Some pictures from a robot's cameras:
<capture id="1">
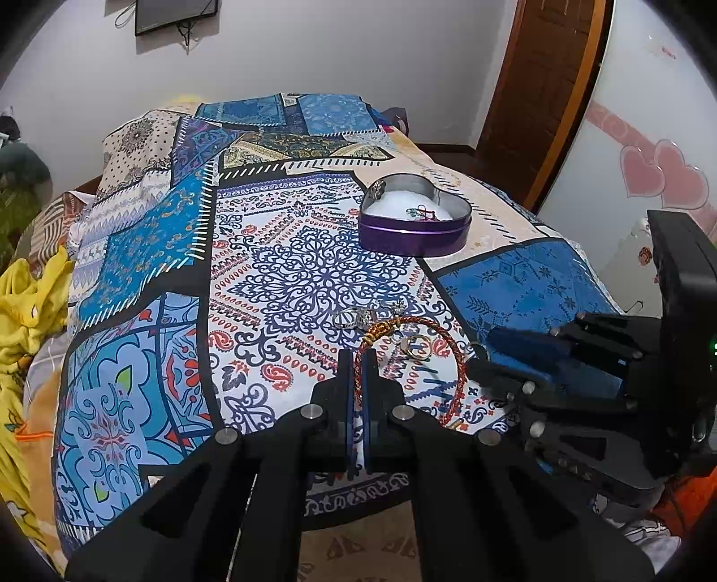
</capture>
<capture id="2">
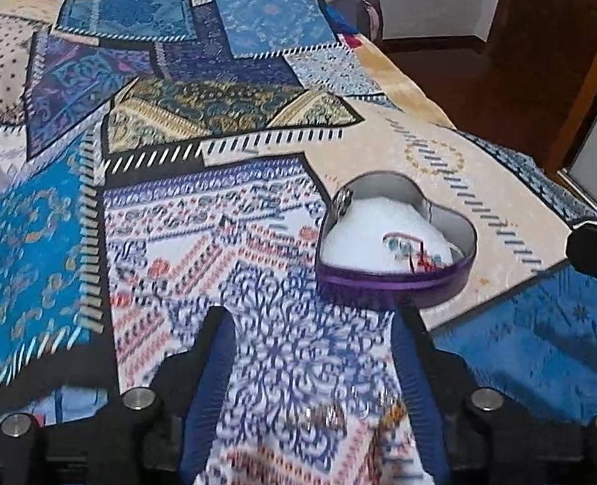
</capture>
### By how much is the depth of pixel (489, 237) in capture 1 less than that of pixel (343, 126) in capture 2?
6.0 inches

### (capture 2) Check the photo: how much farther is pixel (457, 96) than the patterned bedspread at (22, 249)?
About 57.2 inches

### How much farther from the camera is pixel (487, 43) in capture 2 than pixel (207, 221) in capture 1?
67.9 inches

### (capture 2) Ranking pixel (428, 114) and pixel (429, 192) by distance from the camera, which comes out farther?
Pixel (428, 114)

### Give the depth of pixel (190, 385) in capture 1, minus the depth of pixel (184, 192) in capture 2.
-7.9 inches

